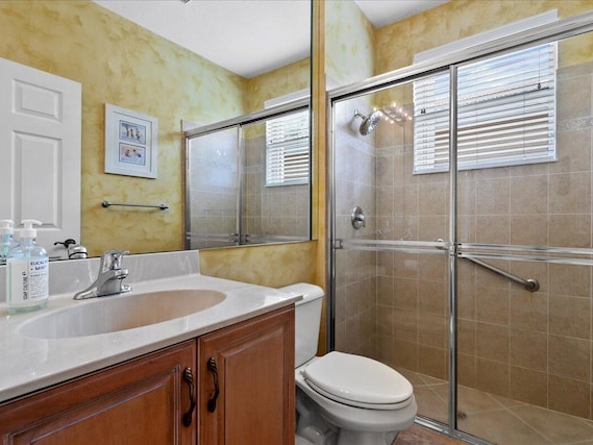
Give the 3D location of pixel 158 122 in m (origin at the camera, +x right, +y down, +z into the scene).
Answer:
(-0.49, -0.36, 1.14)

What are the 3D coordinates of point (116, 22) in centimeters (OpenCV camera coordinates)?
(-58, -64, 102)

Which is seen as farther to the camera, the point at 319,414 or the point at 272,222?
the point at 272,222

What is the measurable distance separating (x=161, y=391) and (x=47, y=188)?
26.5 inches

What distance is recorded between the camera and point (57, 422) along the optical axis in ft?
1.57

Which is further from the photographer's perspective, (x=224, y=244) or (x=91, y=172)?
(x=224, y=244)

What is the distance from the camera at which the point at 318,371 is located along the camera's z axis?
134 centimetres

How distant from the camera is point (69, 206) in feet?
3.07

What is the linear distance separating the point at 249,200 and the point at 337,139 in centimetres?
78

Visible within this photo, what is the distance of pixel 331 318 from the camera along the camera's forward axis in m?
2.02

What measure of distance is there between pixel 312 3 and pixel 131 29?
126cm

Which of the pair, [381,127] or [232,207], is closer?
[232,207]

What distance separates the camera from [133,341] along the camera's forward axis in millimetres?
580

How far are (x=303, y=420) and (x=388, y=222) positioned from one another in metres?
1.22

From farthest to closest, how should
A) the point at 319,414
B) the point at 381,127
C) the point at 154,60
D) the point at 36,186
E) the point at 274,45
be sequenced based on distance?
the point at 381,127 → the point at 274,45 → the point at 319,414 → the point at 154,60 → the point at 36,186

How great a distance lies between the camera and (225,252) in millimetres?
1369

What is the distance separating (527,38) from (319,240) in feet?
4.65

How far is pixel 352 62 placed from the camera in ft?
7.37

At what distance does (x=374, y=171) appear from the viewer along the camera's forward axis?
6.85ft

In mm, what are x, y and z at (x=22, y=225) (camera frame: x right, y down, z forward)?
(-724, 8, 852)

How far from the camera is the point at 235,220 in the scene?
4.78 ft

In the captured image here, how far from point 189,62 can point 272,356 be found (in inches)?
43.8

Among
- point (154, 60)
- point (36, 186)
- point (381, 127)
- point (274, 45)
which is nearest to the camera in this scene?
point (36, 186)
